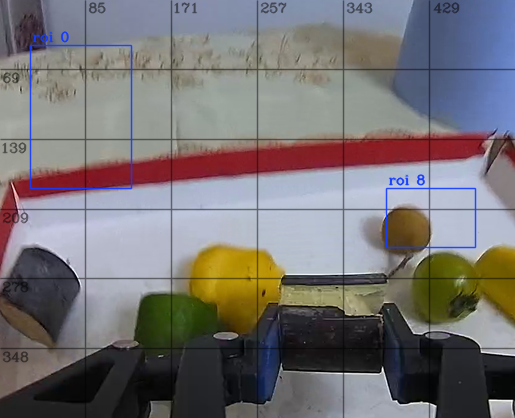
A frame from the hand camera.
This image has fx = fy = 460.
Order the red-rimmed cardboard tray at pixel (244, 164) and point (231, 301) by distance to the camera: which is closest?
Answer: point (231, 301)
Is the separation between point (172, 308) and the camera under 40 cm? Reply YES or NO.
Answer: YES
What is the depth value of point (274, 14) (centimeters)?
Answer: 97 cm
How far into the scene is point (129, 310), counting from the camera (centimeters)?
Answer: 21 cm
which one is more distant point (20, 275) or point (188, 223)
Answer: point (188, 223)
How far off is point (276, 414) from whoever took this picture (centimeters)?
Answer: 17 cm
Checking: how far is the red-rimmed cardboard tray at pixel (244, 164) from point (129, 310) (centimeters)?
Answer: 10 cm
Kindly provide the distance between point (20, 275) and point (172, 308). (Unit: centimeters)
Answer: 8 cm
